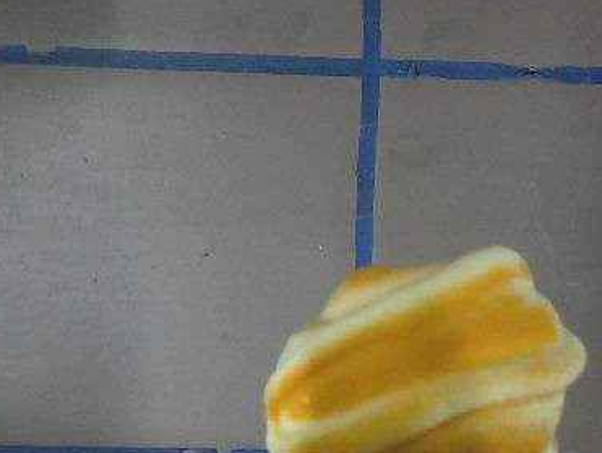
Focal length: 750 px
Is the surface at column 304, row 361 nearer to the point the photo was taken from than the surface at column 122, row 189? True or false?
True
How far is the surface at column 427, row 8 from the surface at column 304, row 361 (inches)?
12.9
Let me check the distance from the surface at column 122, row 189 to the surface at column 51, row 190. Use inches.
1.6
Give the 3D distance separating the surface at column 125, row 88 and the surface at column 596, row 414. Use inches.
13.7
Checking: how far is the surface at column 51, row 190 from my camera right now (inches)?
17.8
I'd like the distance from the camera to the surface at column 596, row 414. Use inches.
18.2
